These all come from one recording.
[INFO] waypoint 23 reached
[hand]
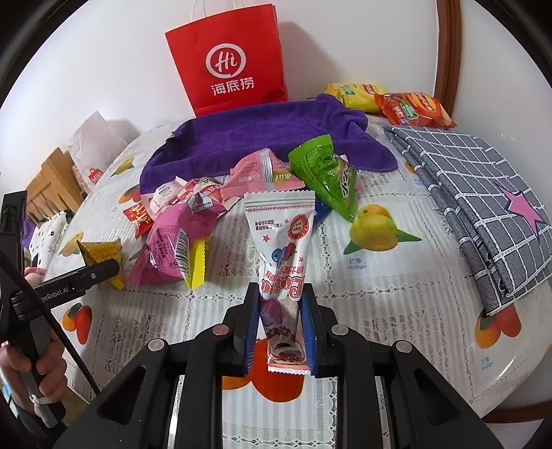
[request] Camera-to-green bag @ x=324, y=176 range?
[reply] 191mm
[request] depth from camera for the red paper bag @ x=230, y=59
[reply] 316mm
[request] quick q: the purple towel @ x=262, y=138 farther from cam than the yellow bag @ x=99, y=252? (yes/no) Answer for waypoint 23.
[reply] yes
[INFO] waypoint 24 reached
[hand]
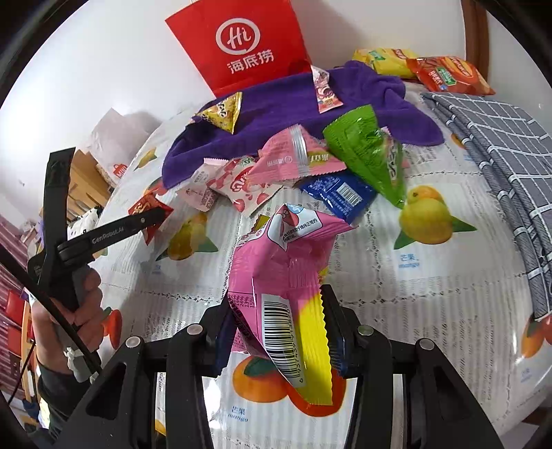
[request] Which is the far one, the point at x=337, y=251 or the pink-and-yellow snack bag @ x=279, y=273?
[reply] the point at x=337, y=251
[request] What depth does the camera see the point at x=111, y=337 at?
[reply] 184mm
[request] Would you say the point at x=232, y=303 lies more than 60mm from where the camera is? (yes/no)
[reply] yes
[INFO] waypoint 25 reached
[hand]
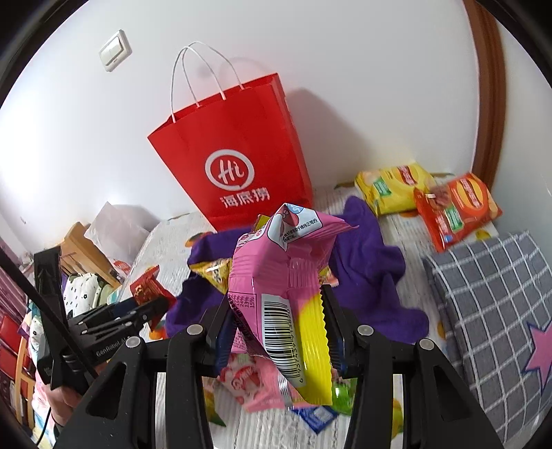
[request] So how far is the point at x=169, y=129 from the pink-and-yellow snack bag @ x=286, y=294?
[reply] 320mm
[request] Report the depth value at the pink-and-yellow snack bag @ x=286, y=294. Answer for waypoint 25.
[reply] 94mm
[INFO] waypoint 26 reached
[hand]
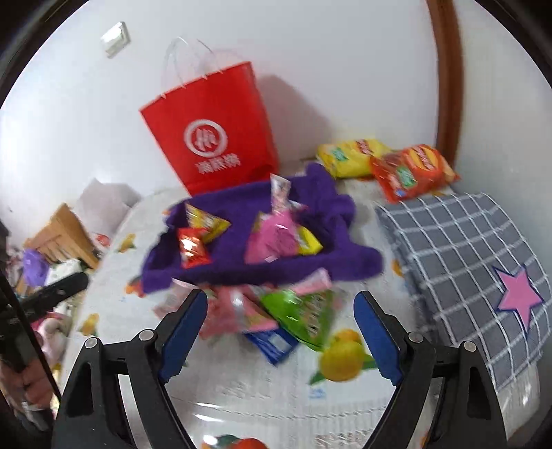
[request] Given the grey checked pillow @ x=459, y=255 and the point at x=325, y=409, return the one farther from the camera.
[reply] the grey checked pillow @ x=459, y=255
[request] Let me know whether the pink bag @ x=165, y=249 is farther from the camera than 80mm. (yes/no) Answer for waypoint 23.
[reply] yes
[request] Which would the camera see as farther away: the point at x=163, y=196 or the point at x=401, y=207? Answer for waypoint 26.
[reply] the point at x=163, y=196
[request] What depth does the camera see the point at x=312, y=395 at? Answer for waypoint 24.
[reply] 74mm
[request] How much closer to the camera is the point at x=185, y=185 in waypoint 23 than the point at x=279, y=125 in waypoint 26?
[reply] 206mm
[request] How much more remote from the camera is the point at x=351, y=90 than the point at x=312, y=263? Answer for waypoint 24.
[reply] 184mm
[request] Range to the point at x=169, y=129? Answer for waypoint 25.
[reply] 273mm
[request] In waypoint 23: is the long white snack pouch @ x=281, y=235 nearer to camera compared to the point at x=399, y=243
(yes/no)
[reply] yes
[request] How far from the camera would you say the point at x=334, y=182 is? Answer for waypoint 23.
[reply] 193mm
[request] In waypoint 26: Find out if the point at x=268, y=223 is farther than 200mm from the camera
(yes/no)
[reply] yes
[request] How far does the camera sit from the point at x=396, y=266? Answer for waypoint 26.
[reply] 266mm
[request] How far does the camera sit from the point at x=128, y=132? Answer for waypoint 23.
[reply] 536mm
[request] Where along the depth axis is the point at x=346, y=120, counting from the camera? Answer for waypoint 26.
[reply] 455mm
